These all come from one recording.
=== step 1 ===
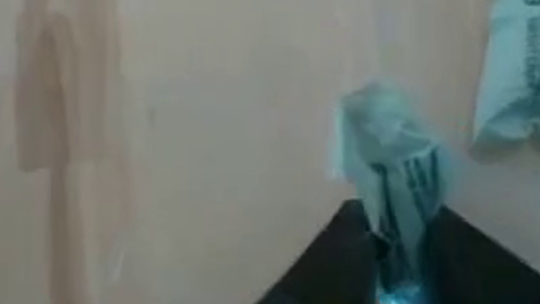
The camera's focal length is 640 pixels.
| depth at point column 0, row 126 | 0.13 m |
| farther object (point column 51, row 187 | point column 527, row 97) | point column 51, row 187 |
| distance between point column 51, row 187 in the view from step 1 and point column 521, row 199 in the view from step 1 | 0.09 m |
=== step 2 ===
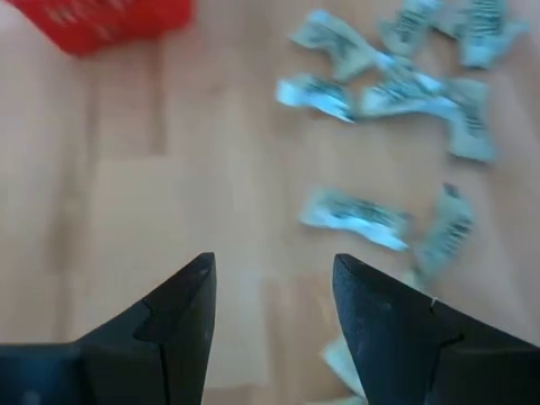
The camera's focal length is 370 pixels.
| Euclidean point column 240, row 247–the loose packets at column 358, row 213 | 0.06 m |
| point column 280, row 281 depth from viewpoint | 0.19 m |
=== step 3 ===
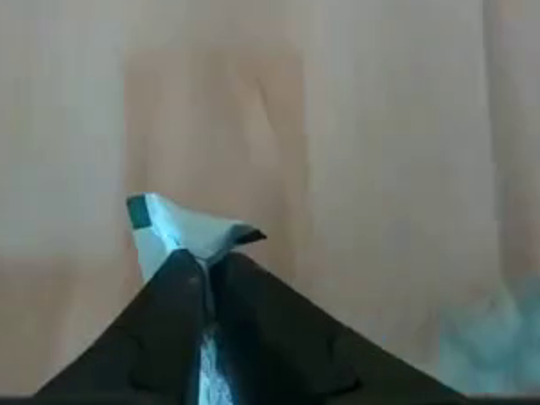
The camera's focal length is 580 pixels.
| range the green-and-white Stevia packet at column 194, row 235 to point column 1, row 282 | 0.05 m |
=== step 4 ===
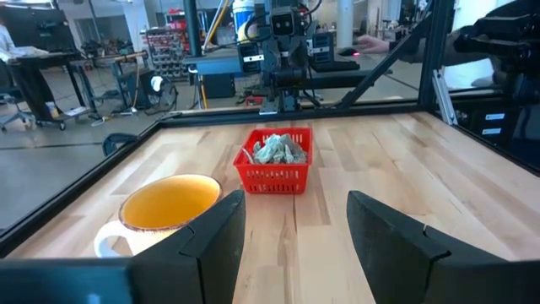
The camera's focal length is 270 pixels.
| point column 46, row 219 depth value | 0.33 m |
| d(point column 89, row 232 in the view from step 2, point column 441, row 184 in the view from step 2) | 0.20 m |
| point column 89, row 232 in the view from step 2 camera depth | 0.19 m |
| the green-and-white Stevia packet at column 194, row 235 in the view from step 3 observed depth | 0.12 m |
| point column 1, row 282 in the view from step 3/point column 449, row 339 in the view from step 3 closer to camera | point column 1, row 282 in the view from step 3 |
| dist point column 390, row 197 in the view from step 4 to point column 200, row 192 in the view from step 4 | 0.21 m |
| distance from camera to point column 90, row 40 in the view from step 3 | 0.13 m |
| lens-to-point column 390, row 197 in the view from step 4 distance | 0.31 m |
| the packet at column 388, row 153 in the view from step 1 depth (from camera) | 0.10 m |
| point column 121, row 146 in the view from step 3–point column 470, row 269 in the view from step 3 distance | 0.08 m |
